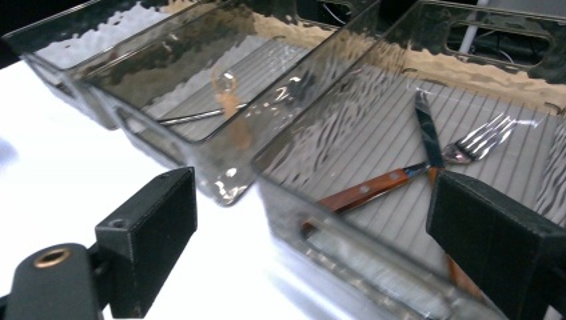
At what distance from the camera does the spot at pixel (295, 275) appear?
Around 7.8 inches.
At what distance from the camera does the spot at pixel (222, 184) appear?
Around 8.5 inches.
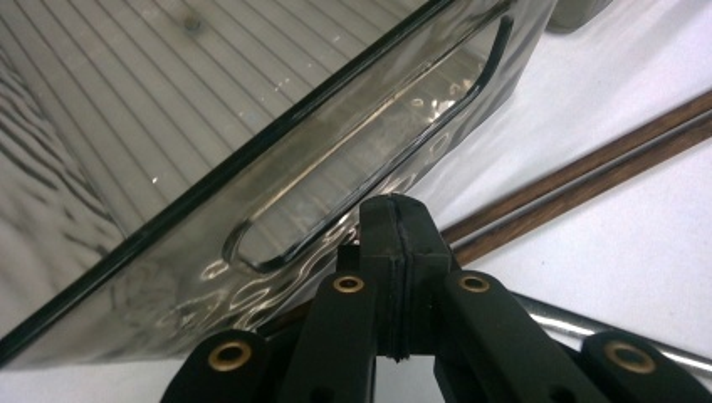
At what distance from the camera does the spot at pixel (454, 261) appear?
Around 3.2 inches.
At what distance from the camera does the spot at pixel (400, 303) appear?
Around 3.0 inches.
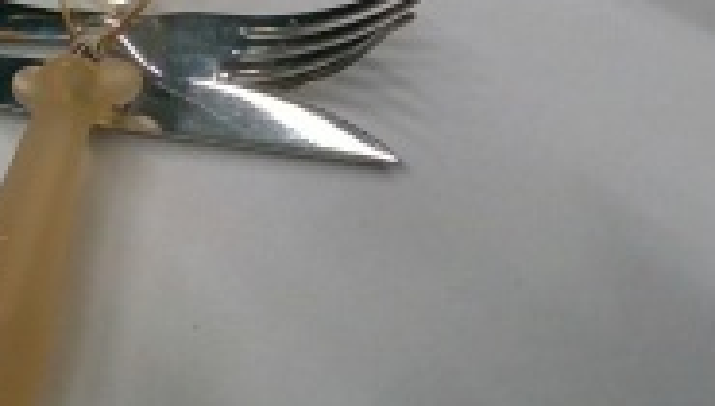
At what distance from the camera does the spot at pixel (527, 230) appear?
Around 6.1 inches.
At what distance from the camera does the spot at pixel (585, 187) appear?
Around 6.3 inches.
